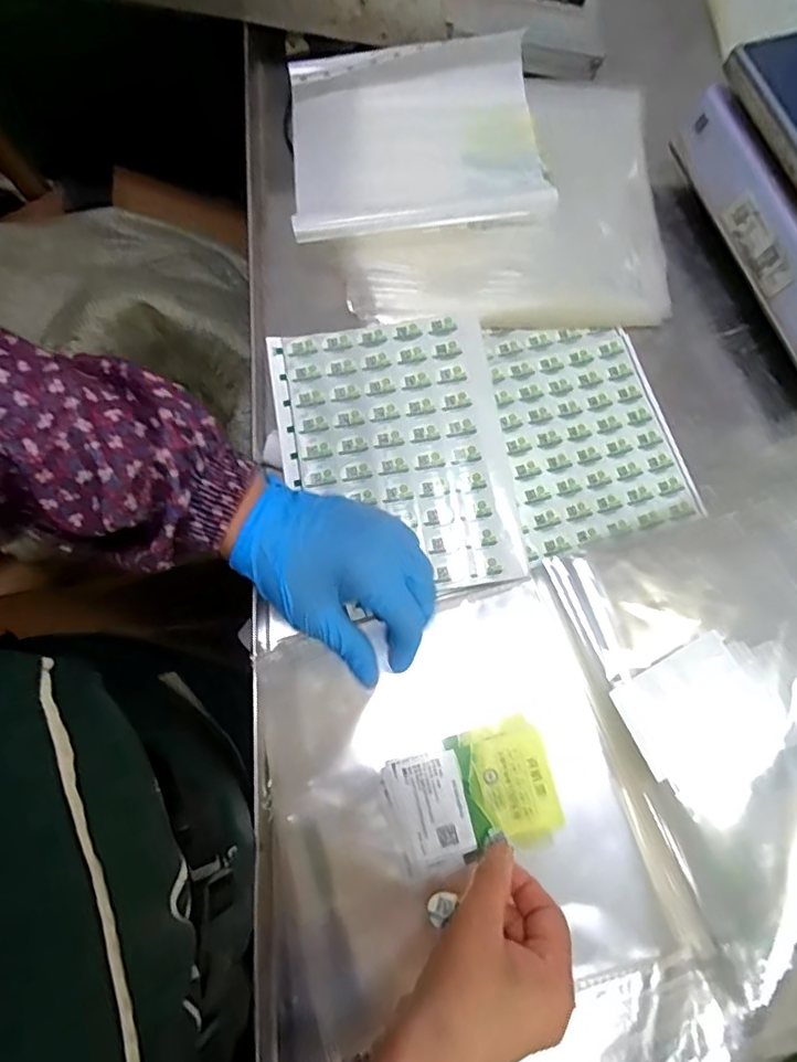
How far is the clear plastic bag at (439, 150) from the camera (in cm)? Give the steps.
Edges: (292, 157), (533, 125)
Real span ≈ 21.6 cm
Span in pixels = √((533 - 292)² + (157 - 125)²) = 243 px
Focal length ≈ 620 px
Depth = focal length × real span / span in pixels = 620 × 21.6 / 243 = 55.1 cm
